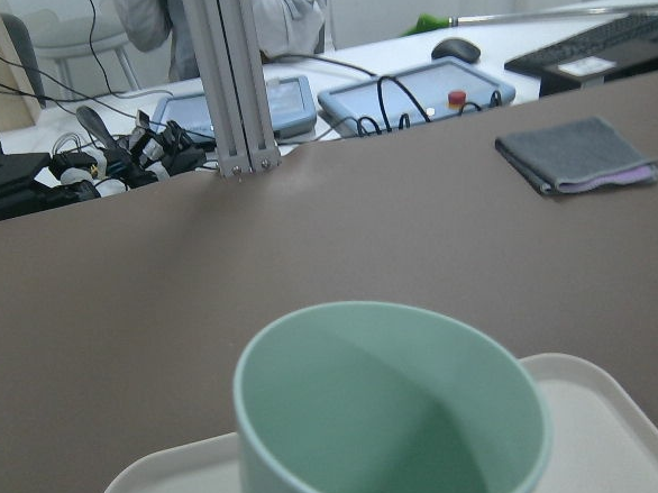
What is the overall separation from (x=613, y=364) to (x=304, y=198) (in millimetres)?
319

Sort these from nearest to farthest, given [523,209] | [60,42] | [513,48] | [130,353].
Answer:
1. [130,353]
2. [523,209]
3. [513,48]
4. [60,42]

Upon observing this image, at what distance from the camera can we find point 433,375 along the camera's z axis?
6.21 inches

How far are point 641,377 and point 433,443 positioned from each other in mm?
239

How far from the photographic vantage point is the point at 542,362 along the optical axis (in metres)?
0.33

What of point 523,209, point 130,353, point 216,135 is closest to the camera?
point 130,353

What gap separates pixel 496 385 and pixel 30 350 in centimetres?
37.8

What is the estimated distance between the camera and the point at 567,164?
0.53 m

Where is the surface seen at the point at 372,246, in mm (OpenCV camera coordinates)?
(38, 0, 465)

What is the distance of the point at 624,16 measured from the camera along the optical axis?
48.22 inches

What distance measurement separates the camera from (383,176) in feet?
1.85

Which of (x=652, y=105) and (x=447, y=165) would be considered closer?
(x=447, y=165)

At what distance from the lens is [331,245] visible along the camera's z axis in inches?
18.59

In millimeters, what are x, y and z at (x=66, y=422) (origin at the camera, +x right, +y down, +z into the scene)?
(-172, 116, 339)

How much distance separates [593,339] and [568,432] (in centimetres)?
8.3

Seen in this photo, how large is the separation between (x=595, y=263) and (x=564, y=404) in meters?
0.15

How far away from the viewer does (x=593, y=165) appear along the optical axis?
52.2cm

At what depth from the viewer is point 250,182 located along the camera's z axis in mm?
576

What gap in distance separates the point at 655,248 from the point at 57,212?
1.902 feet

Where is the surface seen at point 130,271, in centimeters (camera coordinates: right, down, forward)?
(-17.8, 2.2, 46.8)

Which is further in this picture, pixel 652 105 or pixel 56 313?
pixel 652 105

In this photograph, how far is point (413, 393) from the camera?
0.530ft

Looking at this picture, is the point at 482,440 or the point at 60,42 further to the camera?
the point at 60,42
